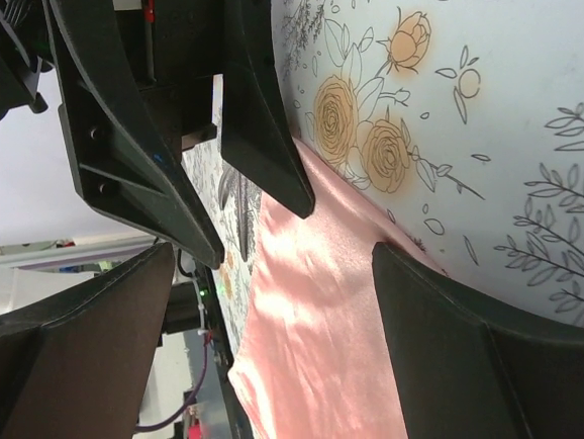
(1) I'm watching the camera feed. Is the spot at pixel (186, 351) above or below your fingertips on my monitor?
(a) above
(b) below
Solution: (b)
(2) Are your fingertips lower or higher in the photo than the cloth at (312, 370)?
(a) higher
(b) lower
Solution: (a)
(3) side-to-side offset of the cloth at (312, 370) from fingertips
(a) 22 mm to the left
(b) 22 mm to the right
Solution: (b)
